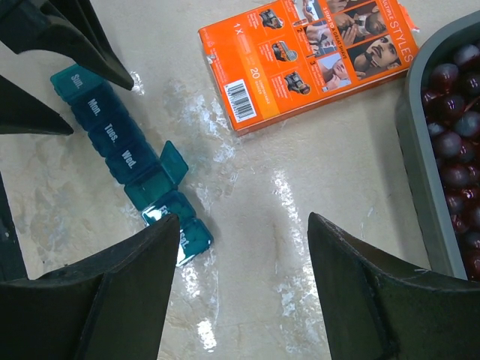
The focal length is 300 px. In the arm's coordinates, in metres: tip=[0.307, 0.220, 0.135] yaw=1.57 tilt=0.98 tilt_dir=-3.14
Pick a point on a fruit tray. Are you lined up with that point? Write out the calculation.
Fruit tray: at (460, 33)
Going straight down, the gripper lands at: (246, 217)
Offset right in the image: about 0.162 m
Offset up in the image: about 0.136 m
Image right, in the arm's axes = (cos(yaw), sin(yaw)) = (cos(1.57), sin(1.57)) = (0.001, 1.000)
Image up, in the arm's axes = (-sin(yaw), cos(yaw)) = (-1.000, 0.001)
Move = offset right * image right + offset up * image up = 0.162 * (0.001, 1.000) + 0.136 * (-1.000, 0.001) = (-0.136, 0.162) m
Goal = tip + move = (0.307, 0.220) + (-0.136, 0.162) = (0.171, 0.382) m
Distance to move = sqrt((-0.136)^2 + 0.162^2) = 0.212 m
Lined up (within 0.02 m)? 0.212 >= 0.02, so no
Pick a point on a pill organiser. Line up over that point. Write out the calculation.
Pill organiser: at (151, 178)
Going straight down, the gripper lands at: (246, 217)
Offset right in the image: about -0.083 m
Offset up in the image: about 0.035 m
Image right, in the arm's axes = (cos(yaw), sin(yaw)) = (cos(1.57), sin(1.57)) = (0.001, 1.000)
Image up, in the arm's axes = (-sin(yaw), cos(yaw)) = (-1.000, 0.001)
Move = offset right * image right + offset up * image up = -0.083 * (0.001, 1.000) + 0.035 * (-1.000, 0.001) = (-0.035, -0.083) m
Goal = tip + move = (0.307, 0.220) + (-0.035, -0.083) = (0.272, 0.137) m
Distance to move = sqrt((-0.035)^2 + (-0.083)^2) = 0.090 m
Lined up already (within 0.02 m)? 0.090 >= 0.02, so no
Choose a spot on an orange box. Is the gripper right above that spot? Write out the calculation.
Orange box: at (286, 58)
Going straight down, the gripper lands at: (246, 217)
Offset right in the image: about 0.036 m
Offset up in the image: about 0.137 m
Image right, in the arm's axes = (cos(yaw), sin(yaw)) = (cos(1.57), sin(1.57)) = (0.001, 1.000)
Image up, in the arm's axes = (-sin(yaw), cos(yaw)) = (-1.000, 0.001)
Move = offset right * image right + offset up * image up = 0.036 * (0.001, 1.000) + 0.137 * (-1.000, 0.001) = (-0.137, 0.036) m
Goal = tip + move = (0.307, 0.220) + (-0.137, 0.036) = (0.170, 0.256) m
Distance to move = sqrt((-0.137)^2 + 0.036^2) = 0.142 m
Lined up (within 0.02 m)? 0.142 >= 0.02, so no
